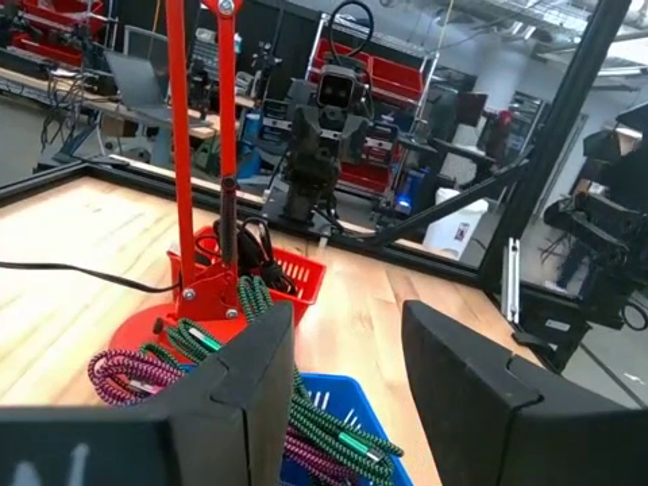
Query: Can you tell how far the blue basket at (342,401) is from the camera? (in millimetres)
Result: approx. 302 millimetres
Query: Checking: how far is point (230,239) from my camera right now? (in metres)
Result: approx. 0.312 metres
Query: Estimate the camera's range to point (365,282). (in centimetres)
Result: approx. 64.7 centimetres
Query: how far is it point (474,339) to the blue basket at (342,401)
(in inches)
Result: approx. 9.3 inches
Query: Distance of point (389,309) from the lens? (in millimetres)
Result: approx. 585 millimetres
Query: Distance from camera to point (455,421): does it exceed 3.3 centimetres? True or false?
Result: true
